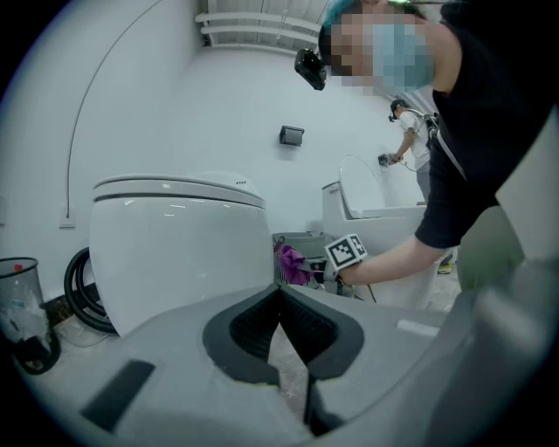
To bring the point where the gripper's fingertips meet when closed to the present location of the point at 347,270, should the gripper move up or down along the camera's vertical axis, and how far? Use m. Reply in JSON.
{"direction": "down", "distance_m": 0.066}

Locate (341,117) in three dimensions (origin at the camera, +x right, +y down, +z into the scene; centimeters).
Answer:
(64.5, -108.2, 109.0)

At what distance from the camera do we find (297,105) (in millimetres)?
986

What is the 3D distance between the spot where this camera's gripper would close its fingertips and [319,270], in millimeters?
265

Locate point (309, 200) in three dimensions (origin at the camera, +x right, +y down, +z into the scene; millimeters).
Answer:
(231, -159, 1012)

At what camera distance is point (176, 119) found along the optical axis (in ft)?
2.507

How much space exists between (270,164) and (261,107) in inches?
21.87

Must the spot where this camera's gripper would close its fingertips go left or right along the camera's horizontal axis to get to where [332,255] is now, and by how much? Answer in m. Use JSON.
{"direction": "right", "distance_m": 0.117}

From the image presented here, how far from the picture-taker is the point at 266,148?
0.940m

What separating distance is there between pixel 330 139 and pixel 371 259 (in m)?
1.179

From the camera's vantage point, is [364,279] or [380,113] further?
[380,113]

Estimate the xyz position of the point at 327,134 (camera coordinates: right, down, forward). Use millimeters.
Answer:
(441, -795, 1051)

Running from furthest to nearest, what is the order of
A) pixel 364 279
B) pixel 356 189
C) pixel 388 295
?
pixel 356 189
pixel 388 295
pixel 364 279

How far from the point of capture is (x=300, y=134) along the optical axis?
2.964 ft

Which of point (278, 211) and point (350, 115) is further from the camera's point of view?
point (350, 115)

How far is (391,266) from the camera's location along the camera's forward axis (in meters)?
0.240

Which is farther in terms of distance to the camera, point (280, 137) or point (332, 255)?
point (280, 137)

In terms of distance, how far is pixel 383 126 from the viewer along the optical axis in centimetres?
123.5

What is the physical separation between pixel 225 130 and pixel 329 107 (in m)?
1.061

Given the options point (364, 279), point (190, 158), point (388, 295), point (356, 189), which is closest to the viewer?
point (364, 279)

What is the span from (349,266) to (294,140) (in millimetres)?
952

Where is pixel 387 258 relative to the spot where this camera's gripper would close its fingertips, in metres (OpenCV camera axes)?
(0.246, 0.038, 0.144)

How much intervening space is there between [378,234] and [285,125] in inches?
41.83

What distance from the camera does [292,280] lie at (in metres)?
0.397

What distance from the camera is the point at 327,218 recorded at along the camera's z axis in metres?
0.774

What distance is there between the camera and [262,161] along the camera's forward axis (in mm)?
936

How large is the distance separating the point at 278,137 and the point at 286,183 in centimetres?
39.8
